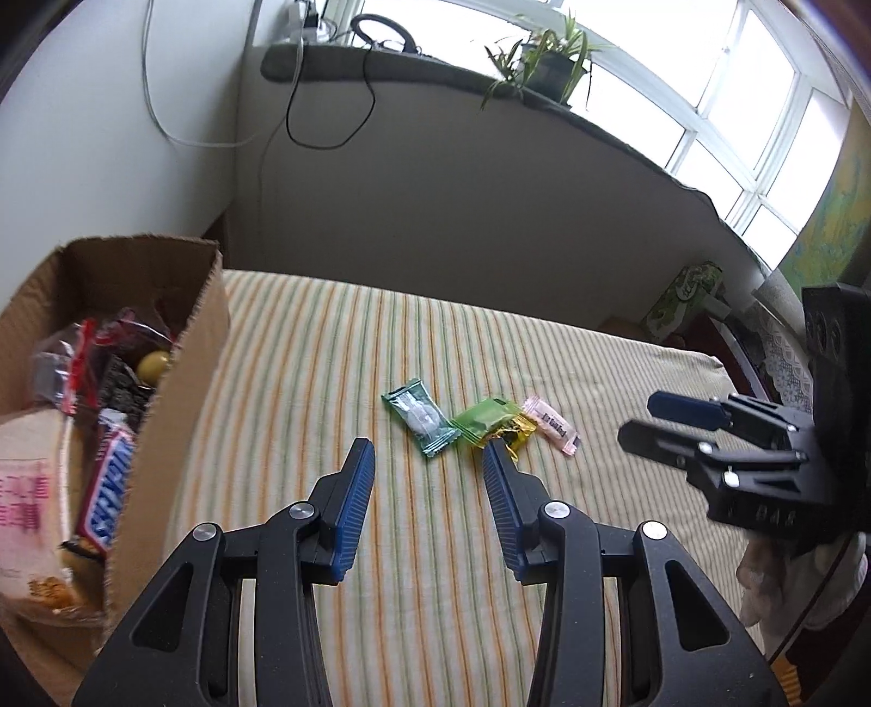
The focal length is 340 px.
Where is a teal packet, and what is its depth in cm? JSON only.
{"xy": [434, 433], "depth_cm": 18.5}
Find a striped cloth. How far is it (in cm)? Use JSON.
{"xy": [428, 619], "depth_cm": 12.2}
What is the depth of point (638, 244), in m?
0.654
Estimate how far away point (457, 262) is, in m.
0.677
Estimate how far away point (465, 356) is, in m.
0.237
